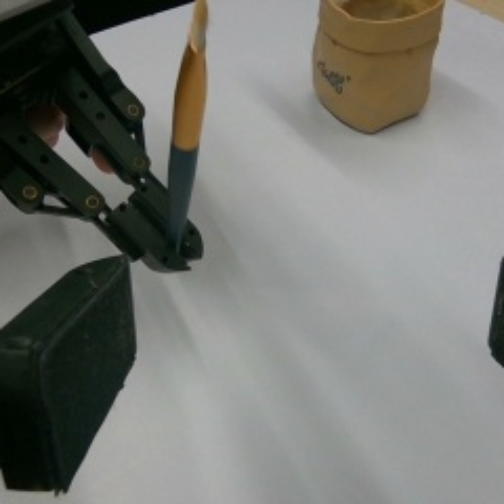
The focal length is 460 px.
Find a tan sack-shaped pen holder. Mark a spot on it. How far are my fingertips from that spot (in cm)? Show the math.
Where the fingertips would meet: at (310, 278), depth ≈ 11.2 cm
Tan sack-shaped pen holder: at (379, 34), depth ≈ 25.3 cm
Forward = object depth - fingertip depth = 25.3 - 11.2 = 14.1 cm
Right of the fingertips ≈ 5.0 cm
Down from the fingertips ≈ -12.7 cm
Distance = √(forward² + right² + down²) = √(14.1² + 5.0² + (-12.7)²) = 19.6 cm
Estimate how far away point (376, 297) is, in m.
0.227
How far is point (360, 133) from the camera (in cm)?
31.0
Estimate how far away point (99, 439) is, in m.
0.196
